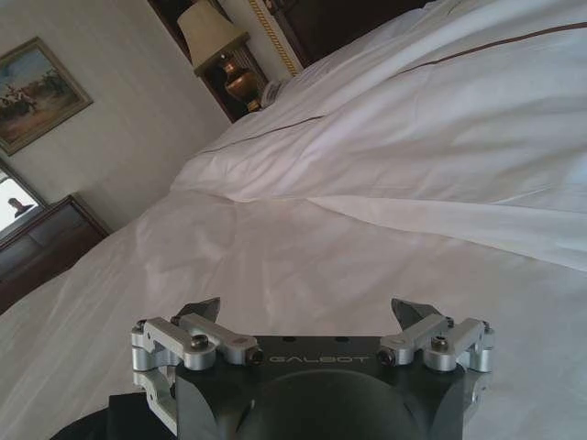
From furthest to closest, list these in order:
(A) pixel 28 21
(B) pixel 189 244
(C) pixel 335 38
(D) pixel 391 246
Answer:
(A) pixel 28 21
(C) pixel 335 38
(B) pixel 189 244
(D) pixel 391 246

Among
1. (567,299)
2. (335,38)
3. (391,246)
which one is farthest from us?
(335,38)

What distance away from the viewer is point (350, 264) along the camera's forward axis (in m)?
0.36

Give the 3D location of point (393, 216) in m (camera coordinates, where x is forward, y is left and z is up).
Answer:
(0.353, -0.102, 0.006)

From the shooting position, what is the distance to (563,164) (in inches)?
9.32

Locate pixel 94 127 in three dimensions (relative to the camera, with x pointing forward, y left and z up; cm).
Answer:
(312.9, 171.5, 83.4)

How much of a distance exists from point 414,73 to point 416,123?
0.225 feet

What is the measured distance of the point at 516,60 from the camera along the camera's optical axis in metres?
0.30

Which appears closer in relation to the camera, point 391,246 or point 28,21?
point 391,246

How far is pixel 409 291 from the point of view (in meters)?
0.29

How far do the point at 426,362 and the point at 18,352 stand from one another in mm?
937

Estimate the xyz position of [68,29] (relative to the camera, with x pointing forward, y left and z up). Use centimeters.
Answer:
(296.9, 184.5, 161.3)

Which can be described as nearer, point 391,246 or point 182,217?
point 391,246

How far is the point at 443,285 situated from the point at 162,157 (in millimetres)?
3462

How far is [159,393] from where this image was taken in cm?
14.4

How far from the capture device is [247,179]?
2.499ft

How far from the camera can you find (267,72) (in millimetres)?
2473

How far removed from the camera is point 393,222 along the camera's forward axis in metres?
0.36

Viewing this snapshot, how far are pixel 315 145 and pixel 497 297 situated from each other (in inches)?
13.36

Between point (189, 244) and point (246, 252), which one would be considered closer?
point (246, 252)

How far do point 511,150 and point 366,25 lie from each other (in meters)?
1.54

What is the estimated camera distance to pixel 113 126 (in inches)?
125.69

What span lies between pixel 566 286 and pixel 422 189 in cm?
13.3
